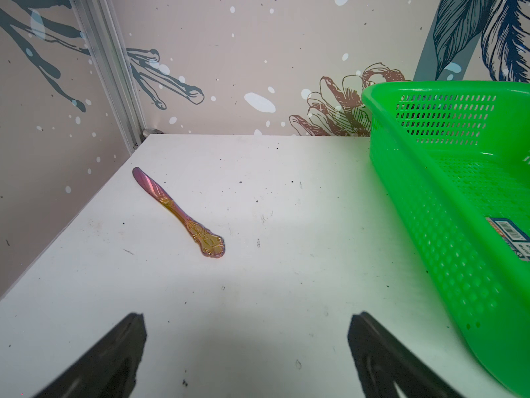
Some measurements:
Query: How far apart sideways are the gripper tips and the small sticker at (508, 231), and in what direction? Answer in a sentence.
Result: Measured left/right from the fingertips, the small sticker at (508, 231) sits 281 mm right.
Query: the depth at the small sticker at (508, 231)? Answer in a sentence.
Result: Seen from the camera, the small sticker at (508, 231) lies at a depth of 239 mm.
